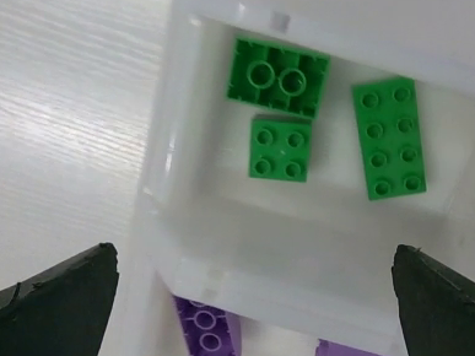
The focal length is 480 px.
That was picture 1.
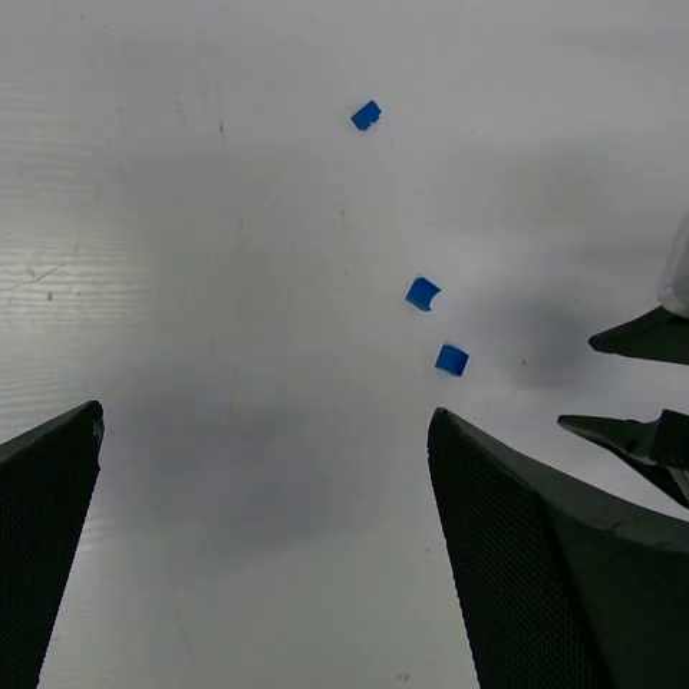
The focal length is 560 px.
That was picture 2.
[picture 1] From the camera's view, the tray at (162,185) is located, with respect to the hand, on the left.
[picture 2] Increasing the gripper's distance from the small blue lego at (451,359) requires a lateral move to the left.
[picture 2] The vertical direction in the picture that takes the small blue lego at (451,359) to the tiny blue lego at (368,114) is up.
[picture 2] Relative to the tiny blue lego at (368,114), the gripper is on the left.
